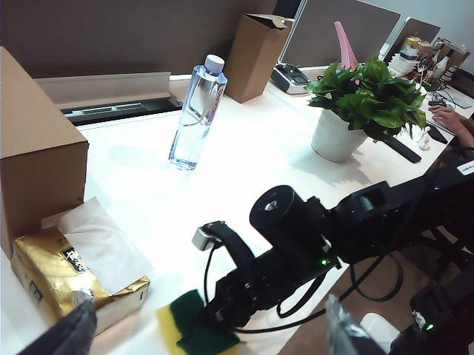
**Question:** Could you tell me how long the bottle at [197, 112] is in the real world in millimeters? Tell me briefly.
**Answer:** 234 mm, roughly.

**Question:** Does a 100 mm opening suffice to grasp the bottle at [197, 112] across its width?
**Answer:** yes

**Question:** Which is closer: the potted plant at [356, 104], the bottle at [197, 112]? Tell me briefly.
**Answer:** The bottle is closer to the camera.

